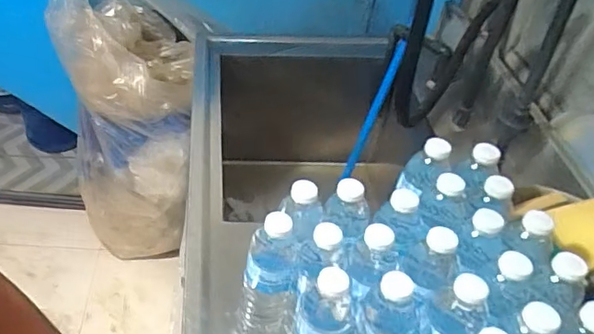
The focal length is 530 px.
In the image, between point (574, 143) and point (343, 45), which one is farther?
point (343, 45)

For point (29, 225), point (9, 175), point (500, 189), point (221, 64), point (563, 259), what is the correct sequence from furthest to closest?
point (9, 175)
point (29, 225)
point (221, 64)
point (500, 189)
point (563, 259)

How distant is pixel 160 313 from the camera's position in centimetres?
156.5

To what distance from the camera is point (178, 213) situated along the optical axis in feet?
5.022

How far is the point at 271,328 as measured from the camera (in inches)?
28.98

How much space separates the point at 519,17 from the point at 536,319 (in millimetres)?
856

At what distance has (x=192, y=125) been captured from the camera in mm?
1310

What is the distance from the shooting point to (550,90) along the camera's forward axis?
3.784 ft

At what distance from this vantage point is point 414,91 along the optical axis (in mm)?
1174

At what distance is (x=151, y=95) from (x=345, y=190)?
2.428ft

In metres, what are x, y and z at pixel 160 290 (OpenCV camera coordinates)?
(-0.436, 0.387, 1.621)

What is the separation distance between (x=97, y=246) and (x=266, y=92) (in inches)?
31.78

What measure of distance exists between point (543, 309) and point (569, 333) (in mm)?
41

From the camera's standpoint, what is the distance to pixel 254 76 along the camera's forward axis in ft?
4.405

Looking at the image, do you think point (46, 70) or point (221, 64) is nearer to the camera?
point (221, 64)

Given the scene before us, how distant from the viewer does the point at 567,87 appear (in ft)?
3.635

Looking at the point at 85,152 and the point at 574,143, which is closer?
the point at 574,143

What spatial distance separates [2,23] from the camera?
139.6 cm

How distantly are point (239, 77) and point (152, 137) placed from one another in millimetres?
279

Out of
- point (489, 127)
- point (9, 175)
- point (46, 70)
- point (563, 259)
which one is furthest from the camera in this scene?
point (9, 175)

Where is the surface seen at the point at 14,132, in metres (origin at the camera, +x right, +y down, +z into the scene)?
(-1.137, -0.139, 1.947)

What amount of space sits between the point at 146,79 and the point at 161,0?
0.827ft

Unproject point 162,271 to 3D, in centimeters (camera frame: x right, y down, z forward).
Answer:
(-44.1, 33.7, 165.9)
